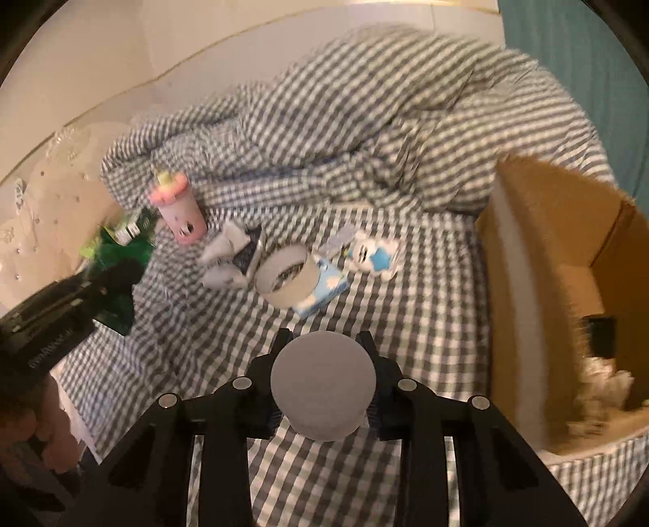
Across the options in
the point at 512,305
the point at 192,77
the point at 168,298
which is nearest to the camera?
the point at 512,305

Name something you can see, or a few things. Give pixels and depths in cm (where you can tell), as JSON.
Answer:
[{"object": "open cardboard box", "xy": [548, 251]}, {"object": "tape roll", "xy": [286, 279]}, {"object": "pink bottle", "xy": [179, 211], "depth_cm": 42.2}, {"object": "white star plush", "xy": [375, 253], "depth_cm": 29.5}, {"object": "blue tissue pack", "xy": [325, 292], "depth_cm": 29.4}, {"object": "white cylinder", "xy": [323, 385]}]

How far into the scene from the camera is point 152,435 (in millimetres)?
47

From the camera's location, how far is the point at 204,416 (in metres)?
0.063

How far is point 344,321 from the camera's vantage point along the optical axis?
28.3 cm

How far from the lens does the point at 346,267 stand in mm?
342

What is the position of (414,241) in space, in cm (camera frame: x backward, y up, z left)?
(-34.9, 4.5, -13.2)

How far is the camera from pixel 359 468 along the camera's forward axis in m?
0.167

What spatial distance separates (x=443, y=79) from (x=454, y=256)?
272 millimetres

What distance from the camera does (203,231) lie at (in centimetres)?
49.1

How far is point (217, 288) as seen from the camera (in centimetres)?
34.7

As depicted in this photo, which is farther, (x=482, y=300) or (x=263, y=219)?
(x=263, y=219)

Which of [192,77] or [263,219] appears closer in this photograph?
[263,219]

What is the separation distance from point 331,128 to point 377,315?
0.294m

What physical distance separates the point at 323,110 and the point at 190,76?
145.3cm

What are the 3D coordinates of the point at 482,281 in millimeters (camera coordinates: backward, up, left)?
(-274, -12, -201)

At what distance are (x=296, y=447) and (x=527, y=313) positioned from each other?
222 mm

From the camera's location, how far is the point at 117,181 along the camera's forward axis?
0.469 m
